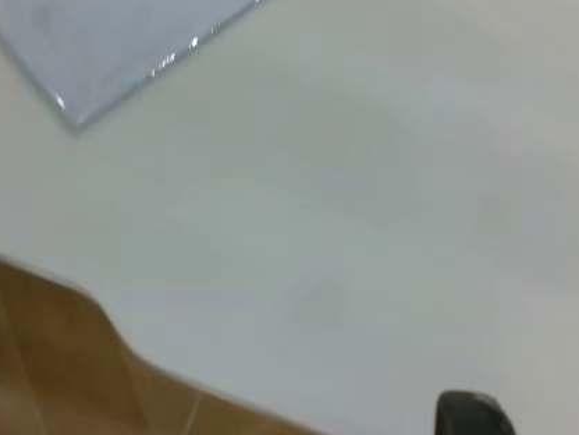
straight-line distance the wooden floor at pixel [18, 379] to point [174, 186] (mm): 911
far object point [174, 186] vs the wooden floor at pixel [18, 379]: wooden floor at pixel [18, 379]
point [113, 159] camera range (mm): 484
point [341, 273] z-depth (mm): 469
measured depth of point [409, 81] (mm): 502
depth to point [233, 69] (mm): 502
lens-to-point [309, 282] distance (mm): 467
